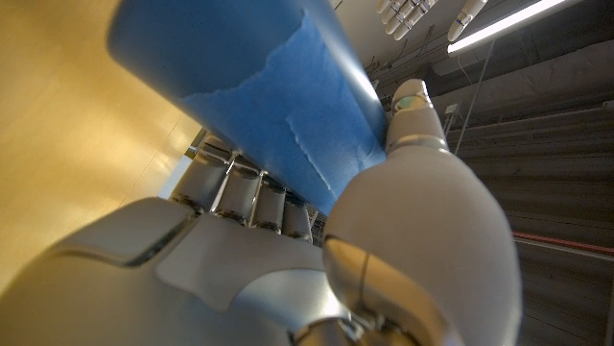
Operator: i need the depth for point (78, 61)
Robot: Around 0.13 meters.
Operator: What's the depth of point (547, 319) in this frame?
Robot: 1.90 meters.
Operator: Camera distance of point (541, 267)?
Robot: Estimated at 2.08 meters.
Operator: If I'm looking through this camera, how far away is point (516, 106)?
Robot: Approximately 2.33 meters.
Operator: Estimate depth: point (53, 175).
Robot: Around 0.17 meters.
